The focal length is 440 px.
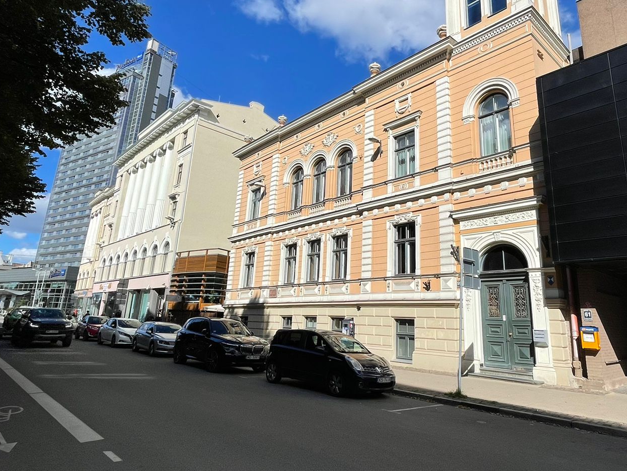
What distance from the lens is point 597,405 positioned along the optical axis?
10.0 meters

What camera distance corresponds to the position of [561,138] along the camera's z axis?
12.6m

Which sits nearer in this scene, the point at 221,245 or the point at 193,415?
the point at 193,415

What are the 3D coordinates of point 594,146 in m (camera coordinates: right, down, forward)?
(8.07, -2.57, 11.87)

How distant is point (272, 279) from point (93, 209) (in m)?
56.1

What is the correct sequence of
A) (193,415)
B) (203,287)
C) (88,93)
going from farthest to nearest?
(203,287), (88,93), (193,415)

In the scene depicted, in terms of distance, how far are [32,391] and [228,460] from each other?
21.3 ft

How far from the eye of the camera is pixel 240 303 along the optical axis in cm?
2630

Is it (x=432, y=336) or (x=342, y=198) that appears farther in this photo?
(x=342, y=198)

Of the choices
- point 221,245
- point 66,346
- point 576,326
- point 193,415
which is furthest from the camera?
point 221,245

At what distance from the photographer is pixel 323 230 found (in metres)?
21.6

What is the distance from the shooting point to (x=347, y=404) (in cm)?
1027

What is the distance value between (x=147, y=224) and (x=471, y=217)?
39.6m

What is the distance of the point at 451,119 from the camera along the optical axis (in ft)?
54.8

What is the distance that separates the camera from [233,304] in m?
27.0

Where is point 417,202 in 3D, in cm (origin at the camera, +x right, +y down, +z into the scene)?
(422, -134, 1730)

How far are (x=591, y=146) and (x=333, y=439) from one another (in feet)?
35.2

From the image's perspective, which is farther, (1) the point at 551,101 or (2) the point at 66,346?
(2) the point at 66,346

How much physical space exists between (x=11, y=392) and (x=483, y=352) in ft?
42.6

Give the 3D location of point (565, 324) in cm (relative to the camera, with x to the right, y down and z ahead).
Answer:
(744, 261, 1259)

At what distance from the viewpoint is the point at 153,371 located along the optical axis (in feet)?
48.4

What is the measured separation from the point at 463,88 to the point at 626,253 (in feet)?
28.3

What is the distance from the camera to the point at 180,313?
116 feet
